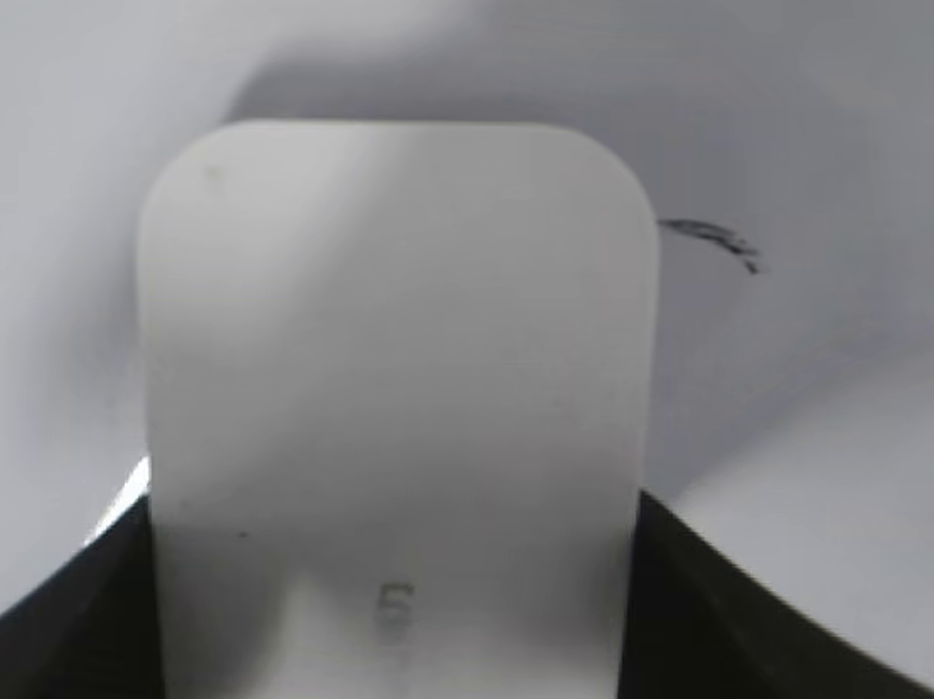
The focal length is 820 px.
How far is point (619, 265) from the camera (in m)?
0.098
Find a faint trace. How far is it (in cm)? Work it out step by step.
Pixel: (722, 241)
Opposite edges: (674, 217), (761, 262)
Apparent span = √((761 - 674)² + (262 - 217)²) = 98 px
Actual span ≈ 1.6 cm
Depth = focal length × actual span / apparent span = 820 × 1.6 / 98 = 13.4 cm
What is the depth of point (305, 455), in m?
0.101
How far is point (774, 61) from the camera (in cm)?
12.2
